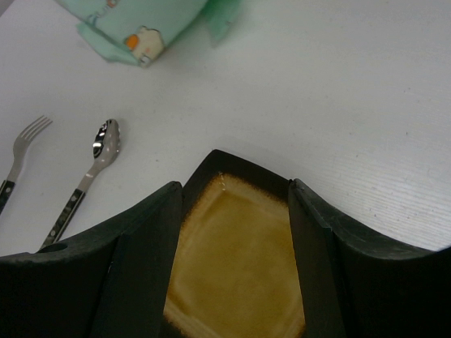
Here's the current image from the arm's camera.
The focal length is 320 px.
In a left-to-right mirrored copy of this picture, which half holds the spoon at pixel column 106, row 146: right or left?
Right.
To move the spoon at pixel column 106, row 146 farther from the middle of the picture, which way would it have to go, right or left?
Left.
